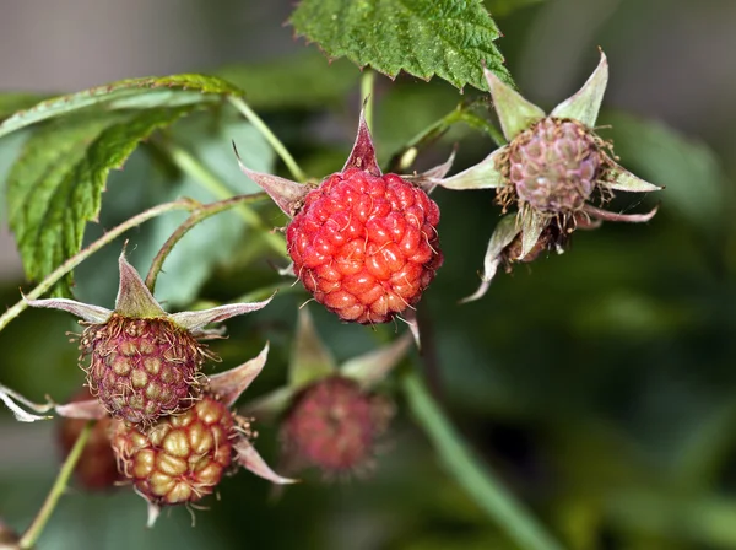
> Hey, how wide's the raspberry stem at pixel (191, 224), in centimeters? Tell me briefly.
For the raspberry stem at pixel (191, 224), the width is 0.1 centimetres.
> Any idea how wide the red raspberry at pixel (366, 244) is, in centimeters? Tell me briefly.
Side to side, the width of the red raspberry at pixel (366, 244) is about 1.4 centimetres.
